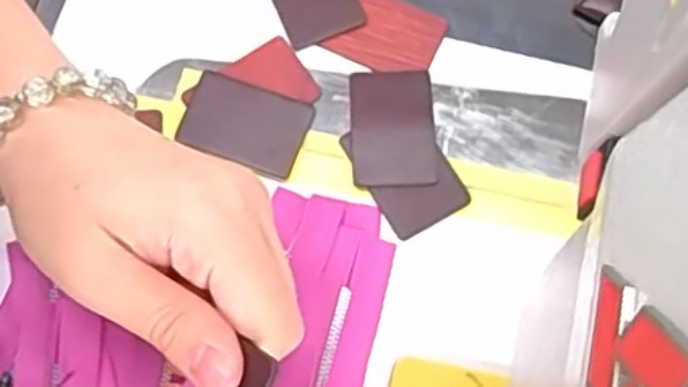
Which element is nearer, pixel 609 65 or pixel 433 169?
pixel 609 65

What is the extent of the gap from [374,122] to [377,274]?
0.218 feet

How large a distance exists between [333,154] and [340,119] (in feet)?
0.05

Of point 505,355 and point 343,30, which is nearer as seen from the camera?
point 505,355

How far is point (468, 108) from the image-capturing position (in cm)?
35.3

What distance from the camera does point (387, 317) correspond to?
33.0 centimetres

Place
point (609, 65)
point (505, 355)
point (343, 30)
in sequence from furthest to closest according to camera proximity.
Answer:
point (343, 30)
point (505, 355)
point (609, 65)

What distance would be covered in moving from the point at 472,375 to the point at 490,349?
0.01 m

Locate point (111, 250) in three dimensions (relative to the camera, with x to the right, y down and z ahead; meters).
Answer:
(-0.066, 0.016, 0.232)

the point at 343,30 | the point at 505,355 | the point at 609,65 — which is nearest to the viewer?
the point at 609,65

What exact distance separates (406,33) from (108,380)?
0.19 m

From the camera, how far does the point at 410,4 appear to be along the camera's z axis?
36.8cm

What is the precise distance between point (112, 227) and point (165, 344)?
0.119 feet

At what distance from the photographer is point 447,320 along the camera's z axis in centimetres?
33.0

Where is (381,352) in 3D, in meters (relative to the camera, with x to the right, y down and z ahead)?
(0.014, 0.062, 0.325)

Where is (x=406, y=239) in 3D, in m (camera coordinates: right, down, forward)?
(0.026, 0.018, 0.338)

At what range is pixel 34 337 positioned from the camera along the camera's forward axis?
0.32 meters

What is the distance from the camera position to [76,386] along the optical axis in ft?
1.03

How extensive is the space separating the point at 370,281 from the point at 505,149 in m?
0.08

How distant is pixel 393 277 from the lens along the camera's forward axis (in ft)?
1.10

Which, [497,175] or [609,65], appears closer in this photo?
[609,65]

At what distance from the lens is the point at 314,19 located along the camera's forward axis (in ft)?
1.19

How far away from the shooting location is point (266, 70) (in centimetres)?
35.5
